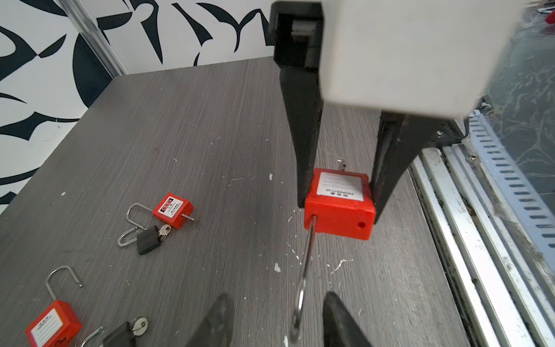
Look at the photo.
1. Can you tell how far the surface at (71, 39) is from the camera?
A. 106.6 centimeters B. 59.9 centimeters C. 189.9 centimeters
B
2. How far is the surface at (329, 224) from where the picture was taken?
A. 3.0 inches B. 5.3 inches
B
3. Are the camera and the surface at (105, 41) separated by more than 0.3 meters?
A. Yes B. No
A
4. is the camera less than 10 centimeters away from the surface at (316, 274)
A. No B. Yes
A
